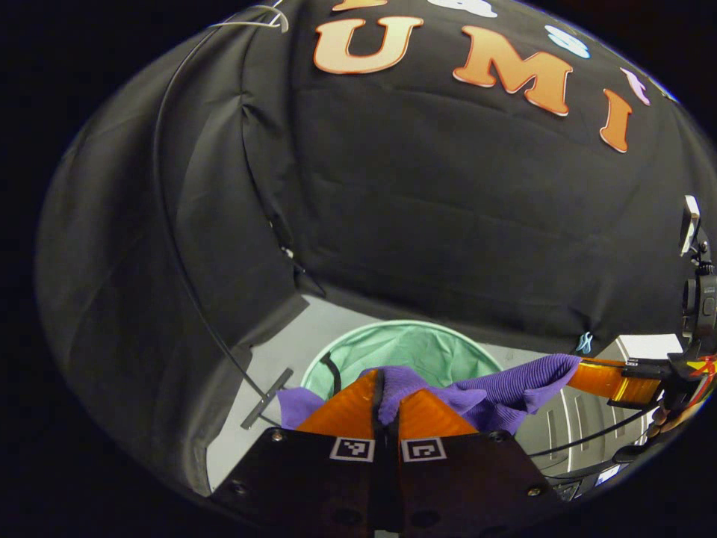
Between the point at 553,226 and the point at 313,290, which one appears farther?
the point at 313,290

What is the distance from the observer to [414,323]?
16.27 inches

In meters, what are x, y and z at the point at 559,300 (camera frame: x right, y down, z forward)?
(0.698, 0.126, 0.610)

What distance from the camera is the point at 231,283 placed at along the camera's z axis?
28.18 inches

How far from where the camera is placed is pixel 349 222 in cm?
76.4

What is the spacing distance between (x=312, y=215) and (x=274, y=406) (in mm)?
711

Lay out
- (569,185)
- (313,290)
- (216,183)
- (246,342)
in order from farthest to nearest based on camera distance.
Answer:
(313,290) > (246,342) > (216,183) > (569,185)

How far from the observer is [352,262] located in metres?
0.854

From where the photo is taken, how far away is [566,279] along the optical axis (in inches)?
22.20

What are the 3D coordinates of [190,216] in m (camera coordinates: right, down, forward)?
(-0.495, -0.172, 0.554)

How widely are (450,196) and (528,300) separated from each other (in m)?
0.501

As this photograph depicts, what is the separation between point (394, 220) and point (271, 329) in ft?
2.028

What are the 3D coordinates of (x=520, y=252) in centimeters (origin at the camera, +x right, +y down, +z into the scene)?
(50.6, -6.3, 62.7)

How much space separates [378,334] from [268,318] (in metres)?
0.580

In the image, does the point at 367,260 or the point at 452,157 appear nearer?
the point at 452,157

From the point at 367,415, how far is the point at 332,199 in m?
0.726

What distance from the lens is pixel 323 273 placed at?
0.933m

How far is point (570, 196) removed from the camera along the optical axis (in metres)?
0.453

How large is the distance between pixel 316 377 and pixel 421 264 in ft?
1.868

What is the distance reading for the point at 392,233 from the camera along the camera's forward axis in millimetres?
743

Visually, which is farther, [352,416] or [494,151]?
[494,151]

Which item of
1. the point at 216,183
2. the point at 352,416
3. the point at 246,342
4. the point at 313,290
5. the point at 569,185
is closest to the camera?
the point at 352,416

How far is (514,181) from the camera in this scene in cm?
53.6
